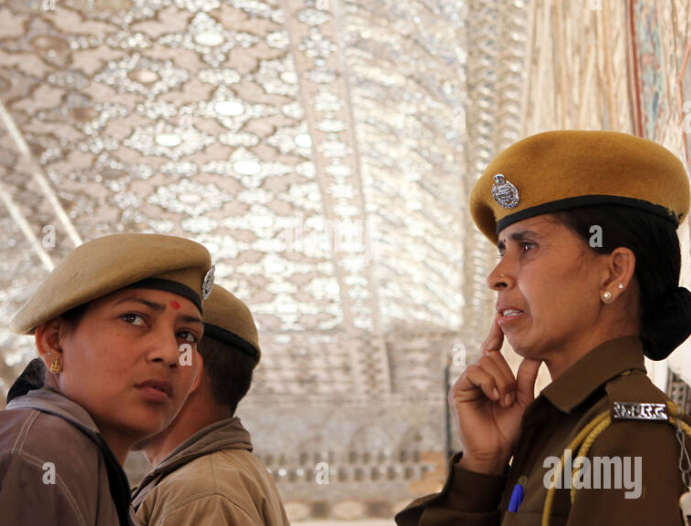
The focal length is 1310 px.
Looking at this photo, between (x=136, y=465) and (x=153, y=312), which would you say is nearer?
(x=153, y=312)

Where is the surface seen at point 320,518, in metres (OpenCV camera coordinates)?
(-0.29, 2.95, 15.09)

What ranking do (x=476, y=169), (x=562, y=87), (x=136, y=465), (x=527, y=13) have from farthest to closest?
(x=136, y=465) → (x=476, y=169) → (x=527, y=13) → (x=562, y=87)

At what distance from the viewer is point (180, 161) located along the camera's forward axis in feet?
34.6

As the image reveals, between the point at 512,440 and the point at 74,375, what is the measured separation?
2.04 ft

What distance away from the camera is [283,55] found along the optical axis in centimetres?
928

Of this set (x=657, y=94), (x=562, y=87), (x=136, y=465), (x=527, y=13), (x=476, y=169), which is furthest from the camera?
(x=136, y=465)

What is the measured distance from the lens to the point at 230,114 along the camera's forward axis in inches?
392

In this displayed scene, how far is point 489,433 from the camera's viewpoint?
5.63 feet

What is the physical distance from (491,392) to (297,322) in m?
11.3

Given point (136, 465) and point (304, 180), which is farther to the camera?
point (136, 465)

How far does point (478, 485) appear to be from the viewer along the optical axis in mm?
1707

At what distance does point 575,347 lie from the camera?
5.48 ft

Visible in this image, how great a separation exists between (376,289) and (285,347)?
60.7 inches

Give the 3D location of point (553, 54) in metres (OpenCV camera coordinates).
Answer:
(1.12, -1.12, 7.06)

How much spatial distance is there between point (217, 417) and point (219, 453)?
16 cm

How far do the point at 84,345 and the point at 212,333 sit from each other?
701 mm

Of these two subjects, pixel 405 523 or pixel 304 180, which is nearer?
pixel 405 523

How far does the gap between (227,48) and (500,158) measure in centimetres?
766

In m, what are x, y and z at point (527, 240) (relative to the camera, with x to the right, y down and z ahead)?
(0.24, -0.03, 1.71)

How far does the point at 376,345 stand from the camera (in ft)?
44.3

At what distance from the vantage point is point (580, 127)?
18.9ft

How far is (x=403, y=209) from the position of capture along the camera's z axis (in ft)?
37.0
